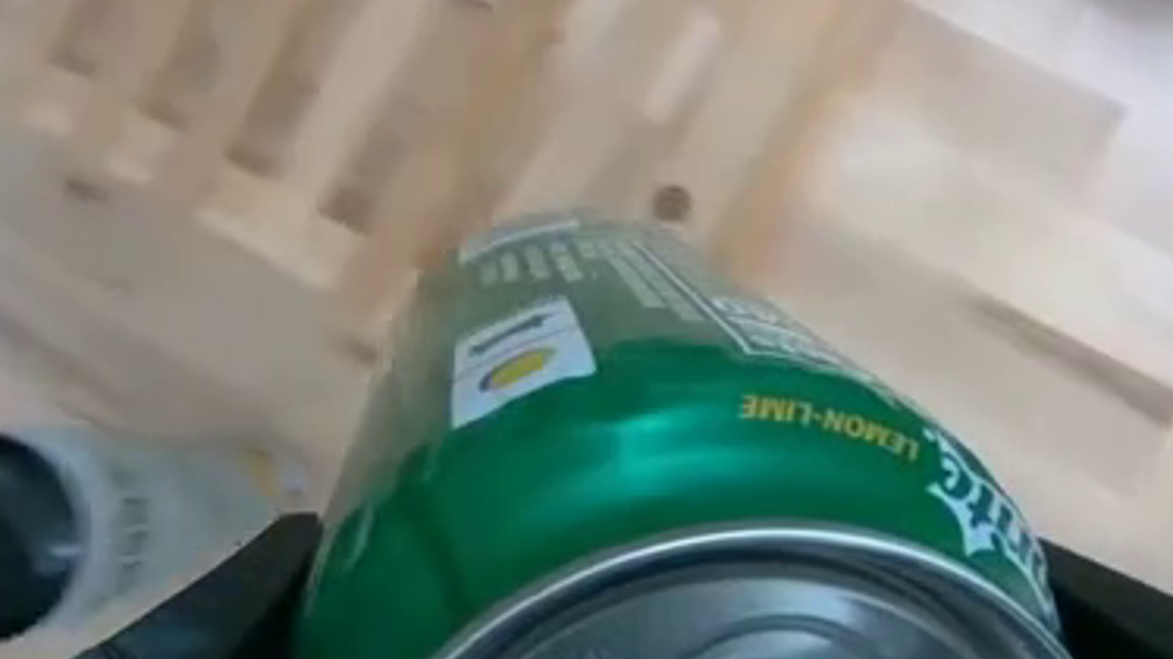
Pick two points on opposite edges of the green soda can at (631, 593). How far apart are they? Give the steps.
Physical span ~ 5.3 cm
Opposite edges: (312, 593), (1045, 593)
Apparent span = 1045 - 312 = 733 px
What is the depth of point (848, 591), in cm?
6.5
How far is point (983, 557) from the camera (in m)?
0.07
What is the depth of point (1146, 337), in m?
0.38
